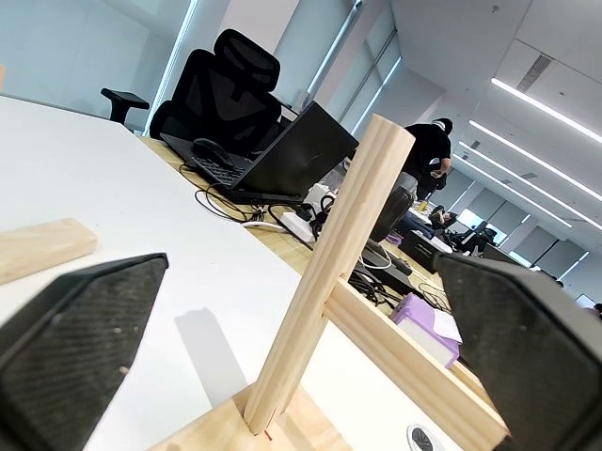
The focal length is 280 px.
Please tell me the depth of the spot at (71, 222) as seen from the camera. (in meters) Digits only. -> 0.281
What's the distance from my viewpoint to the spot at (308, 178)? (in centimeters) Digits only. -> 79.4
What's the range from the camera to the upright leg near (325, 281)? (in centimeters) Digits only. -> 17.3
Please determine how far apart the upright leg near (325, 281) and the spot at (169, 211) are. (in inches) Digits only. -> 12.7
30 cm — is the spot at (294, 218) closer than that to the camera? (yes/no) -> No
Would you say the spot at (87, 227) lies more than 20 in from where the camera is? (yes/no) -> No
